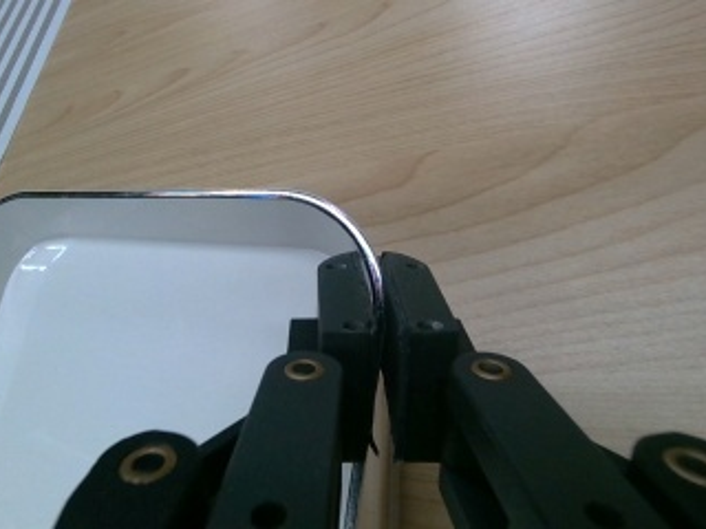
Question: The spot at pixel (193, 40) and the spot at pixel (148, 364): which one is nearer to the camera?
Answer: The spot at pixel (148, 364)

Question: What distance separates the spot at pixel (662, 230) from the spot at pixel (1, 179) in cm?
Answer: 34.6 centimetres

Question: delta depth the spot at pixel (1, 179) vs the spot at pixel (559, 67) in cm?
Answer: 10.9 centimetres

Question: closer one? the spot at pixel (521, 415) / the spot at pixel (662, 230)
Answer: The spot at pixel (521, 415)

Question: What's the 3D distance the spot at pixel (148, 364) to the spot at pixel (413, 400) in cm?
Answer: 9.1 centimetres

Question: Quick one: depth of the spot at pixel (413, 400) in cm?
Answer: 7.6 centimetres

